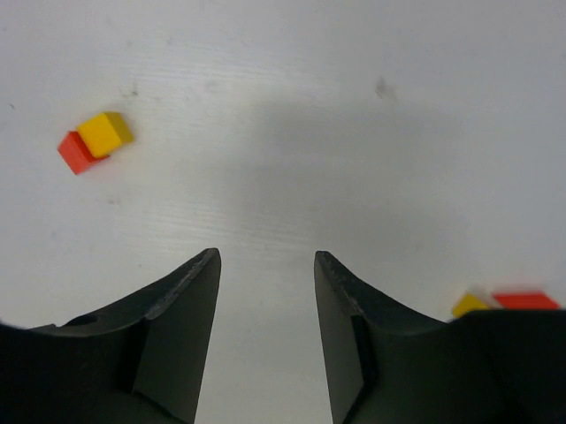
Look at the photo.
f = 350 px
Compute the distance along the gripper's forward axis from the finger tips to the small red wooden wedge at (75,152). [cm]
11.4 cm from the fingertips.

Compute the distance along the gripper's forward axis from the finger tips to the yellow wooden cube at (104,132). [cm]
12.1 cm from the fingertips.

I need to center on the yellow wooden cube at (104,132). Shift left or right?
My answer: left.

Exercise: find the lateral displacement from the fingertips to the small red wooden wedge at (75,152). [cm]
Something like 14.4 cm left.

